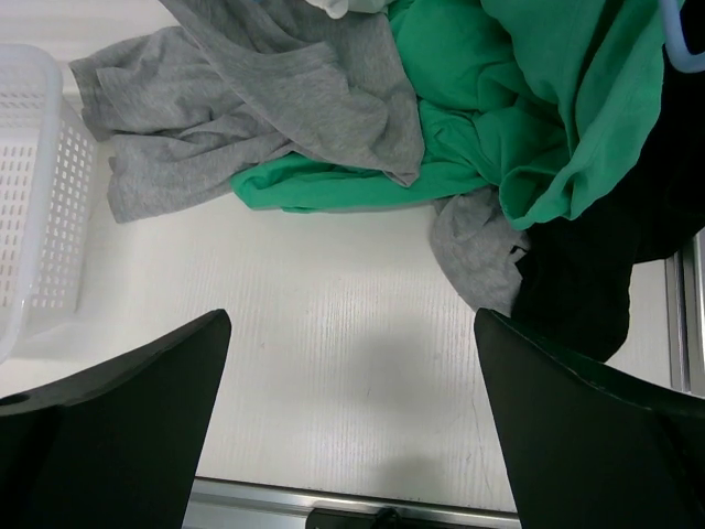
- i need to know: does the green cloth seen at (540, 90) go farther from the camera or closer to the camera when it's moved to the grey garment seen at (476, 245)?
= farther
- Direction check: does moving the green cloth seen at (540, 90) to the white perforated plastic basket seen at (47, 148) mean going left or right in the image?
= left
- What horizontal direction, left or right, takes the white perforated plastic basket seen at (47, 148) to the grey garment seen at (476, 245) in this picture?
= right
- Compared with the black garment seen at (576, 269), which side is the white perforated plastic basket seen at (47, 148) on in the image, left or right?
= left
- Is advancing the gripper 4 inches enough to take its fingertips past the white perforated plastic basket seen at (47, 148)? (yes/no)
= No.
- To put the black garment seen at (576, 269) at the green cloth seen at (540, 90), which way in the frame must it move? Answer with up or down.
= up
- Moving the white perforated plastic basket seen at (47, 148) toward the grey garment seen at (476, 245): up or down, as seen in the picture?
= down
